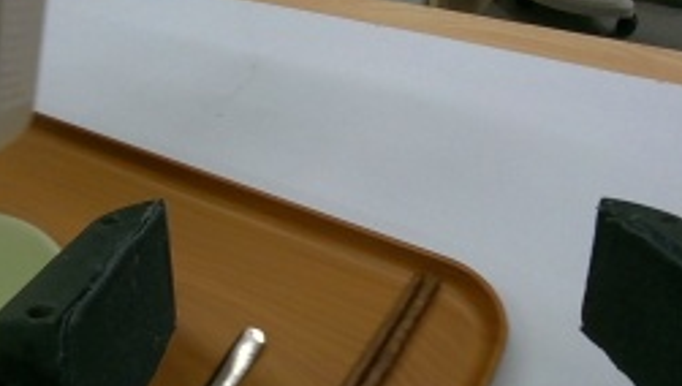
How long would a straight line from point (85, 159) to point (44, 226) be (millimeters)?
55

Which object, point (675, 256) or point (169, 360), has more distance to the camera?
point (169, 360)

Point (85, 159) — depth (millimeters)?
324

What is the depth value of point (452, 1) (millimeters)?
1577

